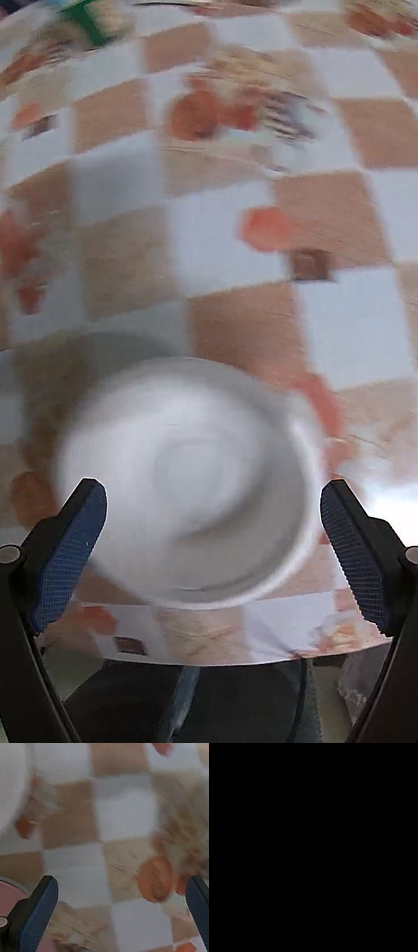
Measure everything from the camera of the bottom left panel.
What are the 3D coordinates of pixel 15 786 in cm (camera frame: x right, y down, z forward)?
(-9.8, -6.3, 21.0)

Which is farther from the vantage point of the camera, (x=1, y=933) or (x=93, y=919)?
(x=93, y=919)

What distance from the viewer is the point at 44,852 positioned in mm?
215

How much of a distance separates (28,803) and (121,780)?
0.10 metres

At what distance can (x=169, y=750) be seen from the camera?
21.2 cm

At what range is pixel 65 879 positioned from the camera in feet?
0.71

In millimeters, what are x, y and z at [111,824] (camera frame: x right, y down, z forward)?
(7, -23, 215)

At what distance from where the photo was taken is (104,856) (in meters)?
0.22

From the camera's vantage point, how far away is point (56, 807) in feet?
0.70

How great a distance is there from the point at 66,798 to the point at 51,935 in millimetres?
150

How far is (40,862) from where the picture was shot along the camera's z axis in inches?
8.49

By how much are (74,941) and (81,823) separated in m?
0.13

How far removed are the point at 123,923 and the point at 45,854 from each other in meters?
0.11

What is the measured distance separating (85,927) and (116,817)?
0.12 metres

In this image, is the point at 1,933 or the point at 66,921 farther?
the point at 66,921

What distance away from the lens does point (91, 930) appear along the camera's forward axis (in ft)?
0.73

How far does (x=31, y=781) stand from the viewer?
0.690ft

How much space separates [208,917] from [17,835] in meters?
0.20

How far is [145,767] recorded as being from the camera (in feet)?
0.70

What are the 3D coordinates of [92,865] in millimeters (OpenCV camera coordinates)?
(-12, 18, 218)
